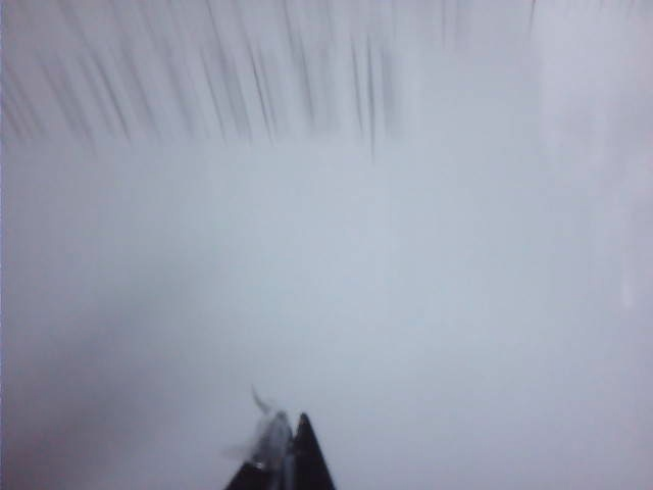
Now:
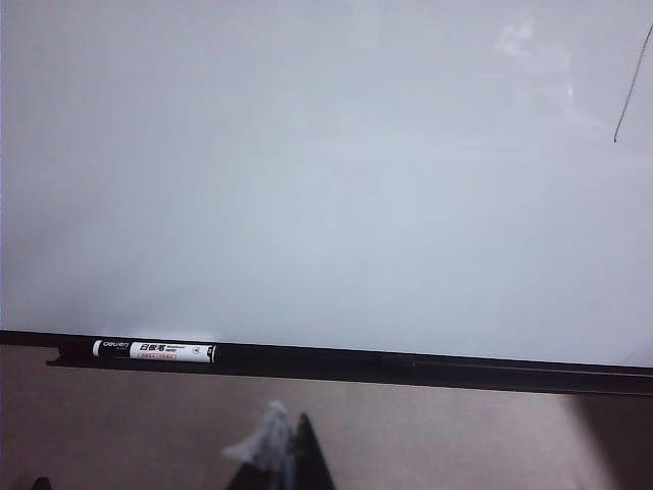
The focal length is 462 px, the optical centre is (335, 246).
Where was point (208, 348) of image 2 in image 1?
out of view
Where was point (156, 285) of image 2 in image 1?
out of view
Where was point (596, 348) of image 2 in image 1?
out of view
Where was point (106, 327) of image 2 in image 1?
out of view
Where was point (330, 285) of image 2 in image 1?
out of view
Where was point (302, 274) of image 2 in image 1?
out of view
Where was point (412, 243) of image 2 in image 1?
out of view
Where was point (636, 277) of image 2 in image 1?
out of view
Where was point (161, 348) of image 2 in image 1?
out of view
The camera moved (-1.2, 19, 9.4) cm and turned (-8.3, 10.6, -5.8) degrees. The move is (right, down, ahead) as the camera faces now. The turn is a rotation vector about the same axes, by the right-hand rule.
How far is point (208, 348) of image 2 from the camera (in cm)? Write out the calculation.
In image 1: out of view, so can't triangulate
Estimated depth: about 46.1 cm
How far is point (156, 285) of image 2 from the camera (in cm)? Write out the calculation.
In image 1: out of view, so can't triangulate
Estimated depth: about 44.1 cm
